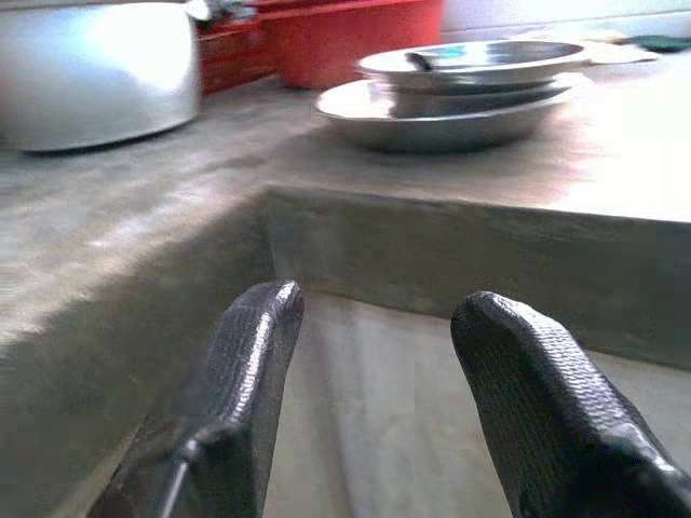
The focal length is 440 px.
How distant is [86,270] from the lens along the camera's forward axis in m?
0.193

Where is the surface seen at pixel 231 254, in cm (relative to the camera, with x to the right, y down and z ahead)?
(-6.7, -0.3, 24.8)

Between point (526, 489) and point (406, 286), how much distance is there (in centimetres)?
18.9

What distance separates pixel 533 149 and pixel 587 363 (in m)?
0.230

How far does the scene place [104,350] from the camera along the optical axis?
0.184 m

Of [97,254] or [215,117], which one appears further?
[215,117]

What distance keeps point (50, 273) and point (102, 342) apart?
0.145 ft

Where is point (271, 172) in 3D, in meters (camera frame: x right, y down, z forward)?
(-0.051, -0.056, 0.285)

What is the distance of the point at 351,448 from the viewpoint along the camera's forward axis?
42.2 centimetres

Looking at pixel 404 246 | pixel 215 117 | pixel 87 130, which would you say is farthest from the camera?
pixel 215 117

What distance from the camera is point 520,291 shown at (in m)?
0.222

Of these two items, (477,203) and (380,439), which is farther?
(380,439)

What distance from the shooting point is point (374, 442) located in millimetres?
401

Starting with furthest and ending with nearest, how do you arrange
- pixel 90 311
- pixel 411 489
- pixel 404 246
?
pixel 411 489, pixel 404 246, pixel 90 311

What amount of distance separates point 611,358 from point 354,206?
0.511 feet

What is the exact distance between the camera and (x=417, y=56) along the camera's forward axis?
0.349 m

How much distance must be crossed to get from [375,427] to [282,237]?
8.14 inches

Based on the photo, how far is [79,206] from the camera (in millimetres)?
271

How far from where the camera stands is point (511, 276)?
0.220m

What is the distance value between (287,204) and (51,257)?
0.405ft

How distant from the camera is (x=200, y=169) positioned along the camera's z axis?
0.309 metres

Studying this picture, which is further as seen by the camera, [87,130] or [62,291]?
[87,130]

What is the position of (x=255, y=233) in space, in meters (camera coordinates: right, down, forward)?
(-0.058, -0.015, 0.264)
